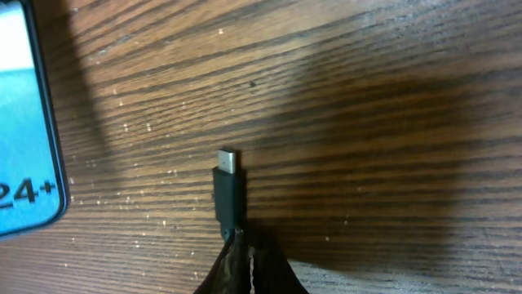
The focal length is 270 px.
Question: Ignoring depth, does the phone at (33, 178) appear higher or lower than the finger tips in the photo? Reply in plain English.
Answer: The phone at (33, 178) is higher in the photo.

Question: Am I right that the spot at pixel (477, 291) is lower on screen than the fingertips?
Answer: Yes.

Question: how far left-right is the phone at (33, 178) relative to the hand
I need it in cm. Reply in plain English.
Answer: Lining my fingers up with the phone at (33, 178) takes a sideways move of 8.3 centimetres left.

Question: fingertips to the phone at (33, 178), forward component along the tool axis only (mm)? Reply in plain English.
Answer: The approach depth from the fingertips to the phone at (33, 178) is about 11 millimetres.

